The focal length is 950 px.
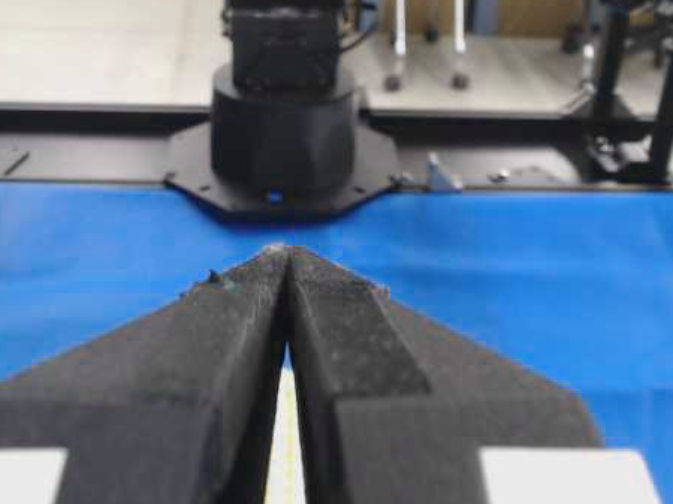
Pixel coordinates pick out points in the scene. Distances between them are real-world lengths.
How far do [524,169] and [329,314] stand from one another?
785mm

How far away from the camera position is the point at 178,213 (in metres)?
0.77

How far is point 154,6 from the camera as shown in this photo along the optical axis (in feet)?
12.43

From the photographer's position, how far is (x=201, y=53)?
336.8 cm

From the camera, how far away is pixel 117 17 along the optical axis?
367.6 cm

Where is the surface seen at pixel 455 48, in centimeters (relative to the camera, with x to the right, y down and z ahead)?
(42.3, -72.6, 341.6)

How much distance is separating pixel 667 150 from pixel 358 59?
99.82 inches

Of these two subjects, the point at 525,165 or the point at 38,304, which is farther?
the point at 525,165

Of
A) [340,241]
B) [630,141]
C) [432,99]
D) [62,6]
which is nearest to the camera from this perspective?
[340,241]

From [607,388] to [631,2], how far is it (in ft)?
1.06

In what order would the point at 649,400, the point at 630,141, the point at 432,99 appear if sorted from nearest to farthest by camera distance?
the point at 649,400 < the point at 630,141 < the point at 432,99

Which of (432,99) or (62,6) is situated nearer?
(432,99)

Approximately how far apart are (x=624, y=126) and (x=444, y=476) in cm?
90.6

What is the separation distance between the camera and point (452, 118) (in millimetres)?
927

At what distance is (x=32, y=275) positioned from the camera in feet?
2.24

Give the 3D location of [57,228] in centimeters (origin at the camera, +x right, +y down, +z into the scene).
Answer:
(-22.0, -1.9, 73.8)

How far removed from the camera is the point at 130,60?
10.744 ft

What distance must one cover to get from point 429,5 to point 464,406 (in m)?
3.51

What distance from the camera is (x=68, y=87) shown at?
3047mm

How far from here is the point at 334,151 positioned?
76.3 cm

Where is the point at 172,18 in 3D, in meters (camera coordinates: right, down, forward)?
(-0.641, -0.915, 3.687)

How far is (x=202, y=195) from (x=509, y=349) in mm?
276

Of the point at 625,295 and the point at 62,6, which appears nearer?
the point at 625,295
